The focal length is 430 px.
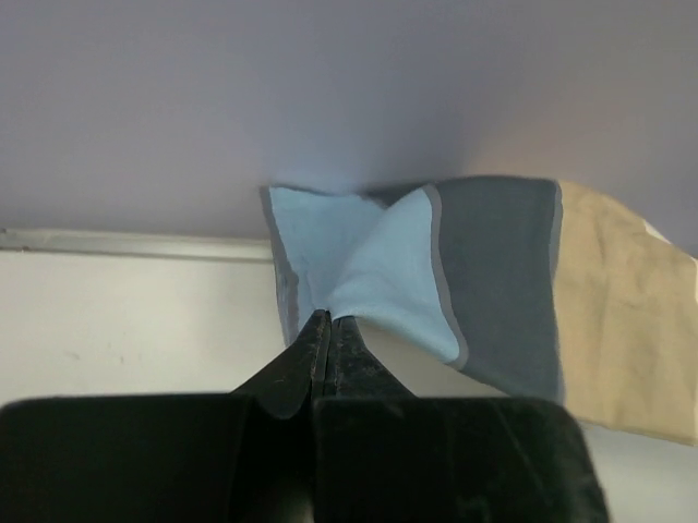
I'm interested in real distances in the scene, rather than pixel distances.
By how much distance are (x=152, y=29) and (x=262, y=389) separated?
32.4 centimetres

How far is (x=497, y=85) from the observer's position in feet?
1.19

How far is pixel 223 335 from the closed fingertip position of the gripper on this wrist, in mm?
429

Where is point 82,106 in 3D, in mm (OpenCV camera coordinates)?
(-236, -141, 369)

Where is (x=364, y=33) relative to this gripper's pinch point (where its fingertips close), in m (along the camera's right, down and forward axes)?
(0.015, -0.189, 0.162)

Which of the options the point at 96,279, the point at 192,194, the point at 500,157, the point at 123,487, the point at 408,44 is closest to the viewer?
the point at 123,487

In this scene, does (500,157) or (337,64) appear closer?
(337,64)

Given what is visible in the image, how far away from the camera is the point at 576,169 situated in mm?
475

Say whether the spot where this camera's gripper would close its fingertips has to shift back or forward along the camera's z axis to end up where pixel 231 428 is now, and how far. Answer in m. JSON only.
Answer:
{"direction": "back", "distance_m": 0.114}

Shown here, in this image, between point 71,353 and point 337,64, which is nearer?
point 337,64

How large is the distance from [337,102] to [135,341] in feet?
1.23

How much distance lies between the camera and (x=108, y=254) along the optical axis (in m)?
0.56

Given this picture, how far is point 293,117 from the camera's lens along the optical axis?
389 millimetres

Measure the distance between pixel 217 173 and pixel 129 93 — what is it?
0.12 meters

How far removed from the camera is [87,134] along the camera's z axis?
401 mm

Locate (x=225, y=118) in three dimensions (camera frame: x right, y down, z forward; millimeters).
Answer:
(-116, -137, 388)

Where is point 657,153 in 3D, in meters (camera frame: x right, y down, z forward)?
(0.327, -0.123, 0.452)

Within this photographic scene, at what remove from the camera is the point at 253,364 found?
1.752 ft

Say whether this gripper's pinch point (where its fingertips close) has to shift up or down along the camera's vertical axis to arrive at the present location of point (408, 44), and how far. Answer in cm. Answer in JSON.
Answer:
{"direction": "up", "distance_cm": 18.6}

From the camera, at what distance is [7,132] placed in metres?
0.40

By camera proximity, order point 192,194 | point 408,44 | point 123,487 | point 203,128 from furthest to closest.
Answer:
point 192,194 → point 203,128 → point 408,44 → point 123,487

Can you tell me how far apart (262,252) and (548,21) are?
1.403 ft

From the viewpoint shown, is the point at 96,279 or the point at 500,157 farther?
the point at 96,279

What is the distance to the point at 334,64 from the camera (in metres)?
0.34

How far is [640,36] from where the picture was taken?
320 millimetres

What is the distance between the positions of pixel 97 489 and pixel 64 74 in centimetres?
41.1

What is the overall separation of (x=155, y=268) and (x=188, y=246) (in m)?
0.05
